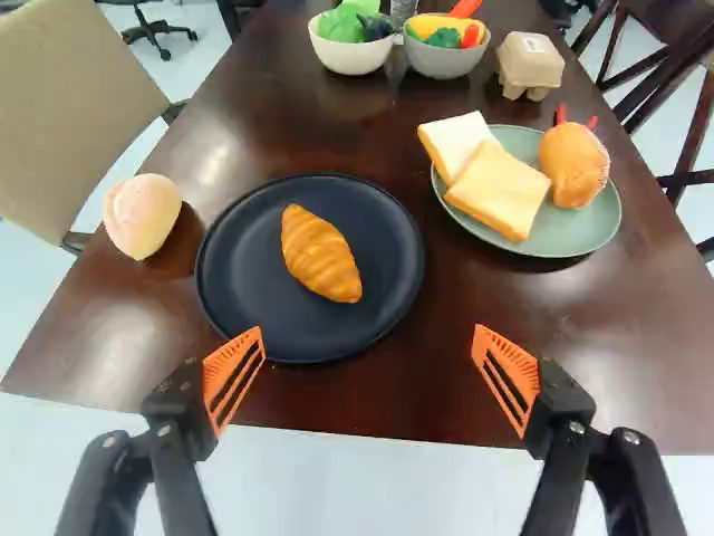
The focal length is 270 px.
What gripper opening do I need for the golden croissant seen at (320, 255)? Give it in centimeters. 6.8 centimeters
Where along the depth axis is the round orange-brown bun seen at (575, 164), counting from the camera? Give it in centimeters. 33.9 centimeters
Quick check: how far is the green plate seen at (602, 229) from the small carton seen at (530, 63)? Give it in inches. 13.1 inches
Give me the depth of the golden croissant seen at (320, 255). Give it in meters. 0.268 meters
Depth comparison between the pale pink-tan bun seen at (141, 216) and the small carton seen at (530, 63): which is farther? the small carton
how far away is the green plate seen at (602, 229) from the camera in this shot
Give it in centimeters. 33.5 centimeters
